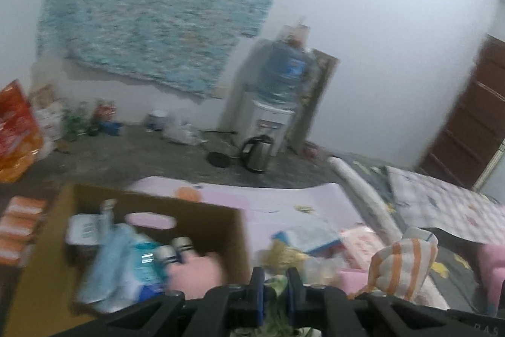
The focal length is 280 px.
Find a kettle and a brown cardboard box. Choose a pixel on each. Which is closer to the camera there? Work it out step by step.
Kettle: pixel (255, 153), depth ≈ 168.9 cm
Brown cardboard box: pixel (43, 309), depth ≈ 25.5 cm
Comparison: 25.5 < 168.9
Closer to the camera: brown cardboard box
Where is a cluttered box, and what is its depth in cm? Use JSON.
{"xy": [94, 230], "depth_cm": 35.6}
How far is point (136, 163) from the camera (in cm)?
141.2
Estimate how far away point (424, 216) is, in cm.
80.3
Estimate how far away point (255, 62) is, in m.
1.69
